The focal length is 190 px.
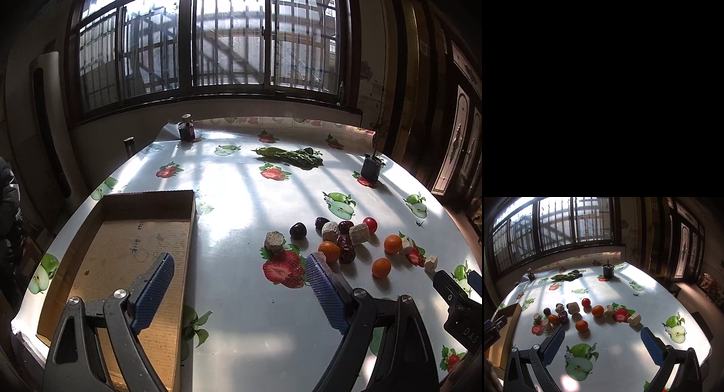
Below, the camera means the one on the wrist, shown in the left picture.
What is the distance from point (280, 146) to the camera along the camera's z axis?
595 mm

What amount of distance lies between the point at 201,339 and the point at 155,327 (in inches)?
2.17

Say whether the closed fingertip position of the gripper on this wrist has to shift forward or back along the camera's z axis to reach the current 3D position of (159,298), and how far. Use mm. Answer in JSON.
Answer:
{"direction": "back", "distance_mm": 49}

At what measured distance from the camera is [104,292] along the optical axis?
180 mm

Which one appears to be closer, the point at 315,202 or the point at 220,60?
the point at 315,202

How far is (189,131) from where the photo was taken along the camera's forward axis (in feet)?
2.050

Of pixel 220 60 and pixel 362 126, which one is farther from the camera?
pixel 362 126

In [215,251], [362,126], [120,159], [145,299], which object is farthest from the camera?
[120,159]

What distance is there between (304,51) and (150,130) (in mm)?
1366

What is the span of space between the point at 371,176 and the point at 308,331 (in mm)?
444

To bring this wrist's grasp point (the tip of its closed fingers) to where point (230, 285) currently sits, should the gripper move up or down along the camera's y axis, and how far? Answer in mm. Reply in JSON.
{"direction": "down", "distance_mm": 67}

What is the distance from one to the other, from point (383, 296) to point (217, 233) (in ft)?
0.896

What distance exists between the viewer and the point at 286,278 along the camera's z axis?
0.219 m

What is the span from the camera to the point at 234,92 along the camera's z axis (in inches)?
47.39

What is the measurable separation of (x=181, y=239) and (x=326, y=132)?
653 mm

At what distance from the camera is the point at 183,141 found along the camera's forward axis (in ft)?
2.094

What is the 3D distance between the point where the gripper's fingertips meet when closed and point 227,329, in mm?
109

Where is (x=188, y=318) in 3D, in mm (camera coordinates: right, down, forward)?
(-59, 130, 175)

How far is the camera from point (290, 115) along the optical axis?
1189 millimetres

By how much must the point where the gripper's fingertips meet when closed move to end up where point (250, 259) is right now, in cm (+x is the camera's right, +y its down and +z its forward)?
(1.5, 4.2, 11.5)

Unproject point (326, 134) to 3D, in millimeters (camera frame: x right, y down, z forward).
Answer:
(339, -271, 635)

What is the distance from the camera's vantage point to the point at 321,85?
1139 mm

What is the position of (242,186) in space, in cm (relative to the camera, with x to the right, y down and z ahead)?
(0.6, -3.5, 38.9)

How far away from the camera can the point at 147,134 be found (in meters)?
1.298

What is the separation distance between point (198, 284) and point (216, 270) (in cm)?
3.2

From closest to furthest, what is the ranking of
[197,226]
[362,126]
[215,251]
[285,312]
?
1. [285,312]
2. [215,251]
3. [197,226]
4. [362,126]

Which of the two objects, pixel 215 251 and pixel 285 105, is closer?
pixel 215 251
